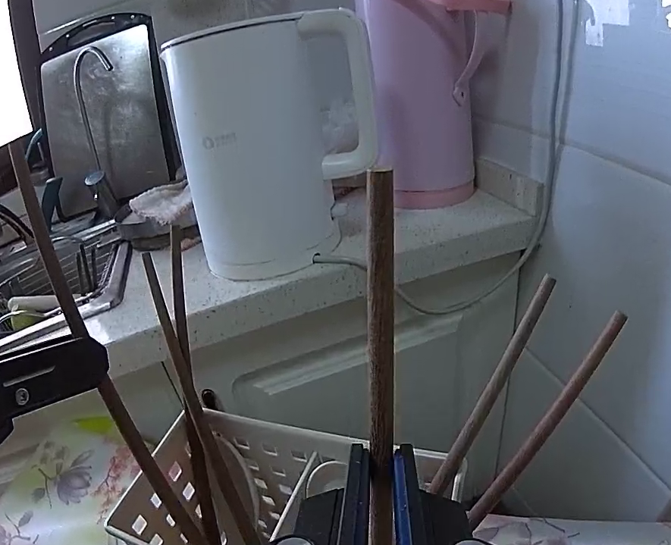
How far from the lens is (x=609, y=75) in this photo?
35.9 cm

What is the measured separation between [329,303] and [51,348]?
13.92 inches

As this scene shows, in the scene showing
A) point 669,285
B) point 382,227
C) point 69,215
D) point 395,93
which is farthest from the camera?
point 69,215

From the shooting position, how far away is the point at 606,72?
361mm

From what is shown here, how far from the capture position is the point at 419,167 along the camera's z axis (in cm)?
55.3

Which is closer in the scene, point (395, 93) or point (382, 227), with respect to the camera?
point (382, 227)

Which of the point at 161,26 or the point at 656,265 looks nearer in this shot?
the point at 656,265

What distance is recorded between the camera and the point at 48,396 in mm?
129

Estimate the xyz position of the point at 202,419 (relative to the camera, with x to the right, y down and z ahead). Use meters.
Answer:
(-0.069, 0.073, 0.224)

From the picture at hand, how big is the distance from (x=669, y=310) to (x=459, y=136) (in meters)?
0.316

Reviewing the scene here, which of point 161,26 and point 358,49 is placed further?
point 161,26

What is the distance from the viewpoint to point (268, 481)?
233 mm

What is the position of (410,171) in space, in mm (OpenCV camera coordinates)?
(89, -125, 558)

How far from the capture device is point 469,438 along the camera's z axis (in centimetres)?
17.4

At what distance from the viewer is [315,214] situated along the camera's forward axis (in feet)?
1.543

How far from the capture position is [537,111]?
475mm

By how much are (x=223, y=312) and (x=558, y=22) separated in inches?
17.73

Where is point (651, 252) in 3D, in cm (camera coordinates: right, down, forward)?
(29.3, -3.0, 36.7)

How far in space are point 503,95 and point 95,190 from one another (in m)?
0.662

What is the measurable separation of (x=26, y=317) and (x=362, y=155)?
60.5cm

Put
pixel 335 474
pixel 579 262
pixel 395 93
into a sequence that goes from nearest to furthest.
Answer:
1. pixel 335 474
2. pixel 579 262
3. pixel 395 93

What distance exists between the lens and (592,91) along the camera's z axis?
0.386 metres

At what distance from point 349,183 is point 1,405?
58.6 cm
